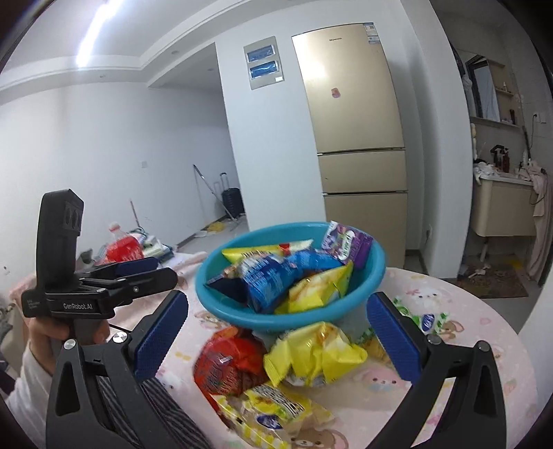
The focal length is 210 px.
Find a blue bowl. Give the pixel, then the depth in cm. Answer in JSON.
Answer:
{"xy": [377, 263], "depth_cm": 31.2}

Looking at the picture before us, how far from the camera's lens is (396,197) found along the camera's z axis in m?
1.085

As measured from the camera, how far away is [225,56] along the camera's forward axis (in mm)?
1552

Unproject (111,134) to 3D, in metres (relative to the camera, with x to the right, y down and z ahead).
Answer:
(-1.960, -1.149, 1.765)

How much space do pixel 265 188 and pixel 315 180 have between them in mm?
497

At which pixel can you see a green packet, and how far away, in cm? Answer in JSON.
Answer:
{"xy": [422, 318], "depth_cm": 21.9}

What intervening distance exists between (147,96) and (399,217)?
3218 millimetres

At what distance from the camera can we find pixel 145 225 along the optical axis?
2369 mm

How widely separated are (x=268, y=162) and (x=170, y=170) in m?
1.643

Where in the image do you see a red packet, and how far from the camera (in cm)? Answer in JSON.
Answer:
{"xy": [228, 363], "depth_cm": 19.8}

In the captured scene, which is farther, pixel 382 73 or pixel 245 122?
pixel 245 122

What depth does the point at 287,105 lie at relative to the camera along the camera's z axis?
1.597m

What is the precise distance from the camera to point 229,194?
3.436 m

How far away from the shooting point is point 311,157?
1725 millimetres

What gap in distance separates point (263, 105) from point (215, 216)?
7.452 ft

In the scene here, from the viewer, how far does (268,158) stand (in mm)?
1883

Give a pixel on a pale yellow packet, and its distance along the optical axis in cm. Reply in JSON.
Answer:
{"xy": [277, 411], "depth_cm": 14.7}

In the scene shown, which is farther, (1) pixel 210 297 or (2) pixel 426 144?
(2) pixel 426 144

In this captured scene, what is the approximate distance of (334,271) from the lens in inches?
12.73

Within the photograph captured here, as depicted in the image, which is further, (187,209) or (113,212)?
(187,209)

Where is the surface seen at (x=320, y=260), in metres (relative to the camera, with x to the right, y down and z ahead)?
(0.083, 0.056, 0.388)
